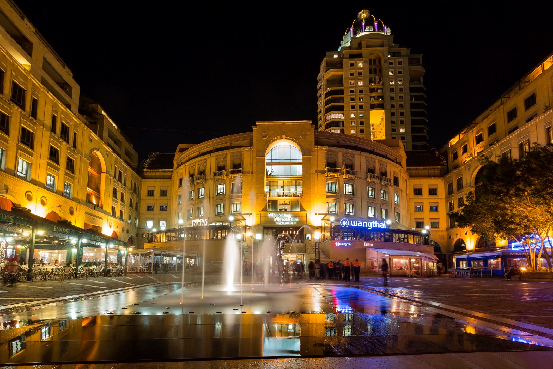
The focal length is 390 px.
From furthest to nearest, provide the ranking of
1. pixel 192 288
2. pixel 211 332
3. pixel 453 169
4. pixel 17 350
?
1. pixel 453 169
2. pixel 192 288
3. pixel 211 332
4. pixel 17 350

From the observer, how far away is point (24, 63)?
32.2 meters

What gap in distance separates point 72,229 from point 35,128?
13.7m

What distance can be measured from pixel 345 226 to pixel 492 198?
914 inches

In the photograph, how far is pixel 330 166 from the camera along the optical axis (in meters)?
58.8

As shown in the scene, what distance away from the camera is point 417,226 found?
6956 centimetres

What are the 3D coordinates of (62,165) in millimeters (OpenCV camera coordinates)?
(-21059, -1864, 38219)

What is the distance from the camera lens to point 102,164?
168ft

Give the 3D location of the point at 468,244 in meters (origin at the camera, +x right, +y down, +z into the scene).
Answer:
(29.60, 9.19, 59.78)

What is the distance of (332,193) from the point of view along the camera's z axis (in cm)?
5744

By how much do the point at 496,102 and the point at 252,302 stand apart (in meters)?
52.6

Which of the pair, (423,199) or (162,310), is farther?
(423,199)

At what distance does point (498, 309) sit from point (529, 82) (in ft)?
143

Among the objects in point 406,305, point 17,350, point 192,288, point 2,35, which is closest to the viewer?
point 17,350

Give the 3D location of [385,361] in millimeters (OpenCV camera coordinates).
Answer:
(1630, 2644, 5809)

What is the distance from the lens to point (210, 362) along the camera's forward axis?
224 inches

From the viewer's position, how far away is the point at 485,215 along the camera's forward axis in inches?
1352

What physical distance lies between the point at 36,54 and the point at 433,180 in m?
62.3

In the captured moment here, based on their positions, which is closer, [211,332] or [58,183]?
[211,332]

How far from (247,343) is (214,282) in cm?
2098

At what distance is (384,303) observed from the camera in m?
13.7

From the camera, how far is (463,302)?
13688 mm

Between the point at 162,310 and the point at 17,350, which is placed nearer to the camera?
the point at 17,350
